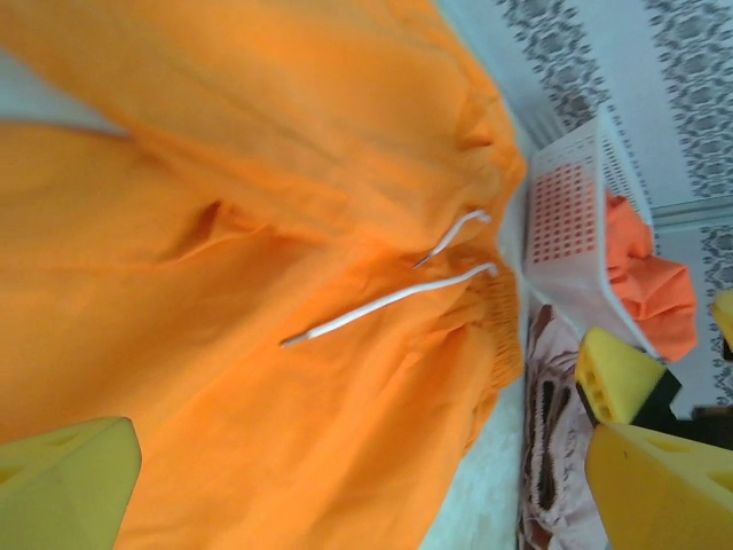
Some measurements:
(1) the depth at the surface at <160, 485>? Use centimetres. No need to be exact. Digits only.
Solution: 21
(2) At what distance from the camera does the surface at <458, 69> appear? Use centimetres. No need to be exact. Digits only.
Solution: 45
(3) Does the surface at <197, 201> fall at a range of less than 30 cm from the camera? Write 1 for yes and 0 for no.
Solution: 1
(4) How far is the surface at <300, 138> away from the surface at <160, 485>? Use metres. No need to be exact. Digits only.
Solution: 0.21
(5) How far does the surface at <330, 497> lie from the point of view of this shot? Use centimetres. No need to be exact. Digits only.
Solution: 29
